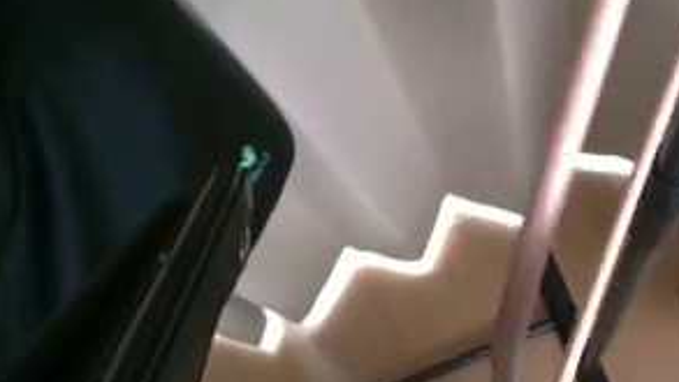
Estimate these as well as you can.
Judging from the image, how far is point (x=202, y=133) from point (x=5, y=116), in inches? 5.2
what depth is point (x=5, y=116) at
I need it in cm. 35.8
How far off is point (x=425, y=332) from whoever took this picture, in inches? 47.2
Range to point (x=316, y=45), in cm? 67.2
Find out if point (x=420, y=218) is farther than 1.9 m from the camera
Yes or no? No.
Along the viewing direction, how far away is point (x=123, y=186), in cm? 42.3
